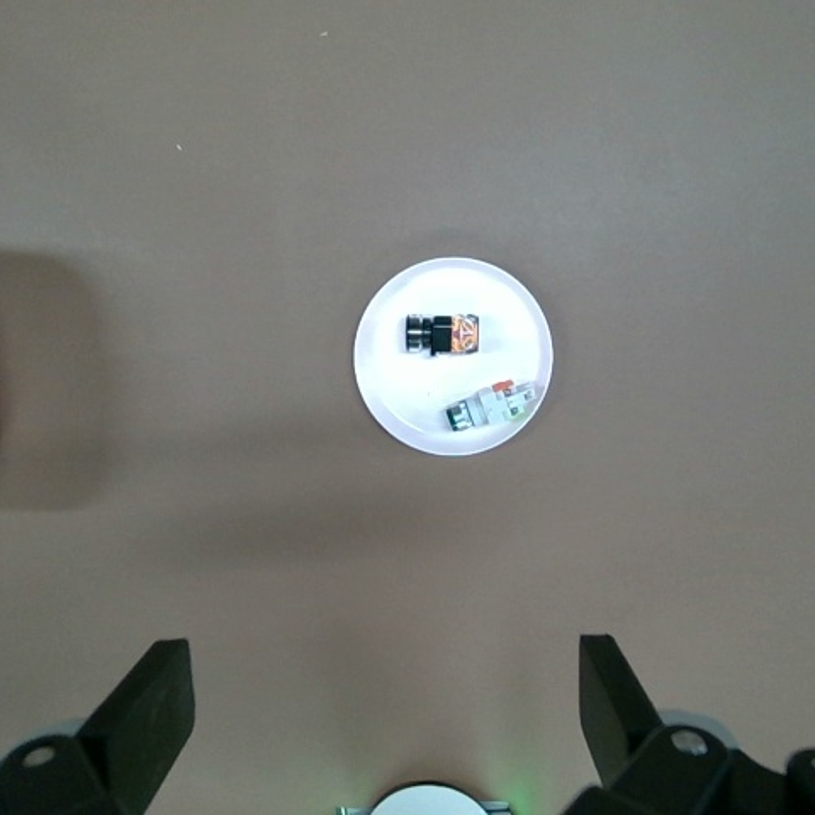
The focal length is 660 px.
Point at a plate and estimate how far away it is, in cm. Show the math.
Location: (408, 389)
Edges: (354, 356), (552, 356)
Apparent size = 552 - 354 = 198 px
Actual size ≈ 18.6 cm
Depth = focal length · actual size / apparent size = 660 · 18.6 / 198 = 62.0 cm
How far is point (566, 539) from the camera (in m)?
0.65
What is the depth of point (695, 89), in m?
0.58
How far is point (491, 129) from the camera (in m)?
0.59
